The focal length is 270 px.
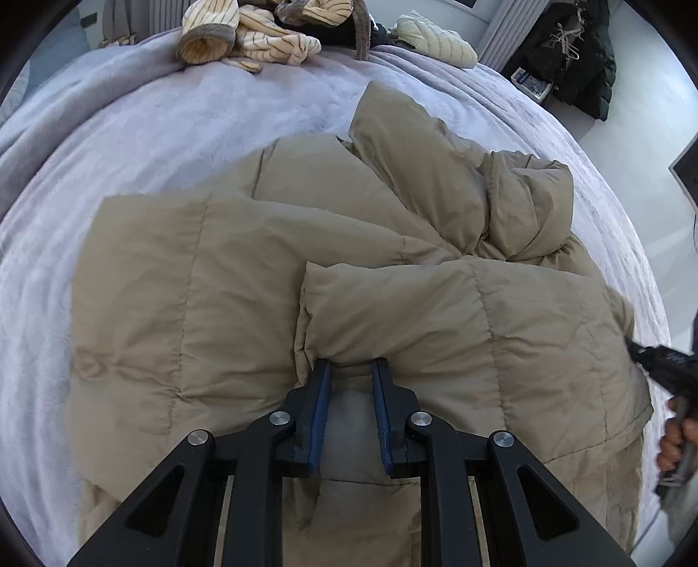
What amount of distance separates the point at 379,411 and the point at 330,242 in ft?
0.232

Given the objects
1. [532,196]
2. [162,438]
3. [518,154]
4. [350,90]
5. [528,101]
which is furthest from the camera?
[528,101]

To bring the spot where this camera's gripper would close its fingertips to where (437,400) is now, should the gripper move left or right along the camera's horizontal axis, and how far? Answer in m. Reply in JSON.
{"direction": "right", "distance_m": 0.035}

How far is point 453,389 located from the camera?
104 millimetres

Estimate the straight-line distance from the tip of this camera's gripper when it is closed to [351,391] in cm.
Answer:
2.7

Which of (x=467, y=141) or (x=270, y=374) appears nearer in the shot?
(x=270, y=374)

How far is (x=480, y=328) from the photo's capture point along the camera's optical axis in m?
0.109

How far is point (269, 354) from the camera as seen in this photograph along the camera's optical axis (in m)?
0.103

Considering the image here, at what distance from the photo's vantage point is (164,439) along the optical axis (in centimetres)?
8.3

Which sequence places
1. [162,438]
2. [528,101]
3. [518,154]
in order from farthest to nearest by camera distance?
[528,101]
[518,154]
[162,438]

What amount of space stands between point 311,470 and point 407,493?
4.9 centimetres

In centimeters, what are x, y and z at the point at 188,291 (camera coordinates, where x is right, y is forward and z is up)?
(-6.9, 9.8, 0.3)

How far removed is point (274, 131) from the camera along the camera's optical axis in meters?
0.216

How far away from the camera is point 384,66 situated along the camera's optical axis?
0.368 metres

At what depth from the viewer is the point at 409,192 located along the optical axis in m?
0.149

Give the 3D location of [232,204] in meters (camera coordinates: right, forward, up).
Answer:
(-0.055, 0.109, 0.043)

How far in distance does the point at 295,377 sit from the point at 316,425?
35 mm

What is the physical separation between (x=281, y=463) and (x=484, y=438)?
0.203 ft

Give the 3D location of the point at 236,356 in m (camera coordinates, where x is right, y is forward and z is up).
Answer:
(-0.046, 0.098, -0.023)

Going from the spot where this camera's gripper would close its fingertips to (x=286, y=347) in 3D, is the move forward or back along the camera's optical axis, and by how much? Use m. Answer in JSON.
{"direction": "back", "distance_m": 0.024}

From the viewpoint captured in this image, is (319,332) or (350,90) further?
(350,90)

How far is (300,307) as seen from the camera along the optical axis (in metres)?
0.109

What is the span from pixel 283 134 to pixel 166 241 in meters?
0.175

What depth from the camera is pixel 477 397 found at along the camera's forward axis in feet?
0.335

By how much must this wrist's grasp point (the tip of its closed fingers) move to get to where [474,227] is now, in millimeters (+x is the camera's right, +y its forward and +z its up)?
(79, 29, 80)

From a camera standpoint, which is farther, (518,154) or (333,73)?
(333,73)
